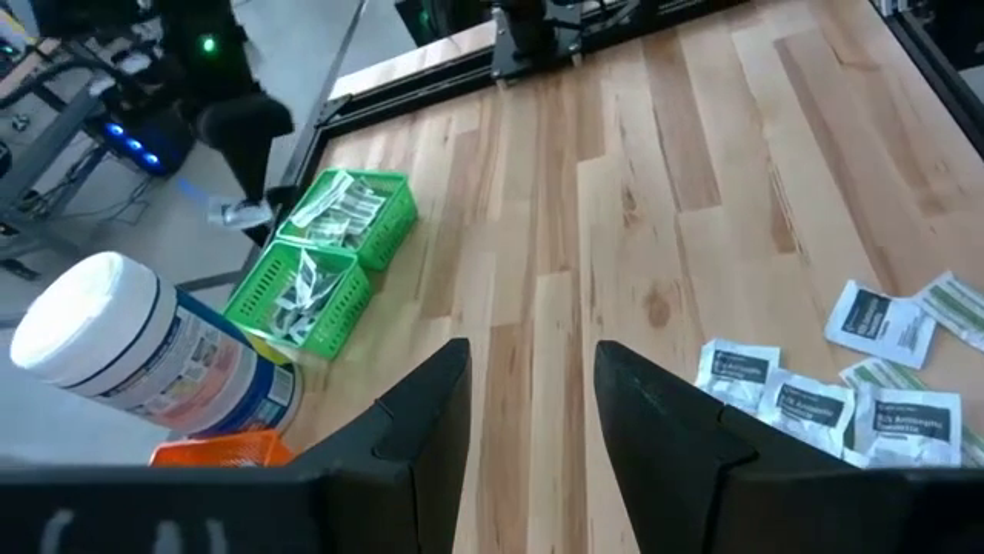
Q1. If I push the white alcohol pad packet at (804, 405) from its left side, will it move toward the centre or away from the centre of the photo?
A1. Away from the centre

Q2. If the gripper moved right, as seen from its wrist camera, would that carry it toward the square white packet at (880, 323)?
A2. Yes

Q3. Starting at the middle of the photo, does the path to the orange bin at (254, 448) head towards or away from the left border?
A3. Towards

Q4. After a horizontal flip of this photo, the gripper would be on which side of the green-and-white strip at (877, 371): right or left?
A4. Right

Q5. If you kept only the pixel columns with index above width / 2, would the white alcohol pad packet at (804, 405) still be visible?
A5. Yes

